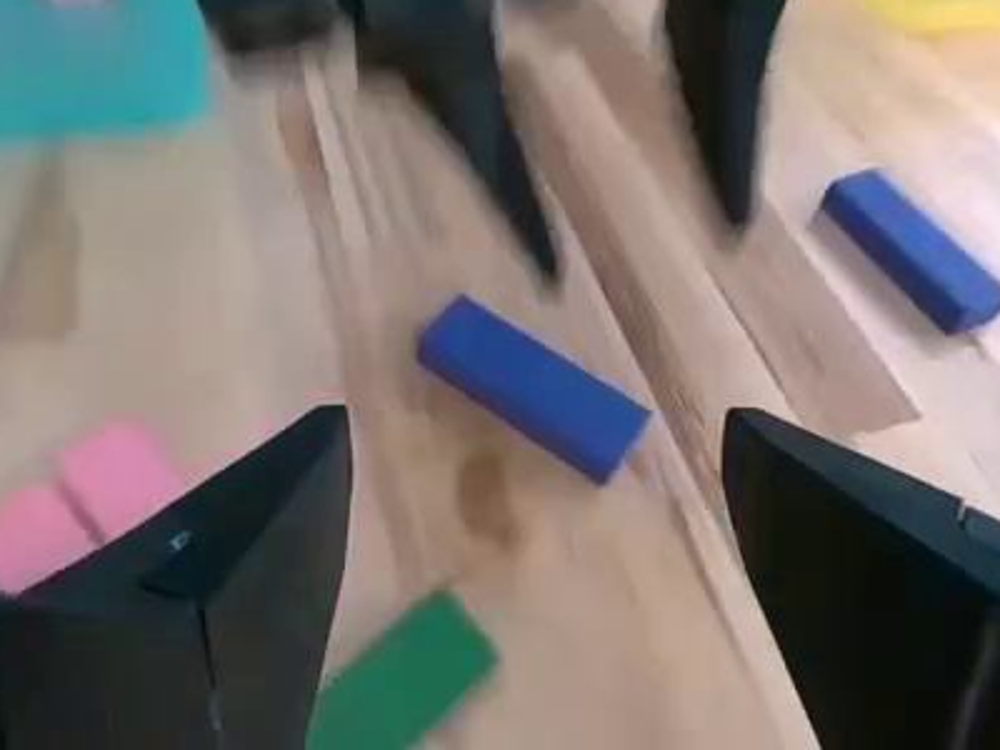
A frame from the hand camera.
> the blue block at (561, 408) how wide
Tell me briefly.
Somewhere near 0.026 meters.
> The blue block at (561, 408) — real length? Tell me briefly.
0.074 meters, roughly.
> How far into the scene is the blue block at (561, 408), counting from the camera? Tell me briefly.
0.247 meters, roughly.
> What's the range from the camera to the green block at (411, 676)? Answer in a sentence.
I'd say 0.195 meters.
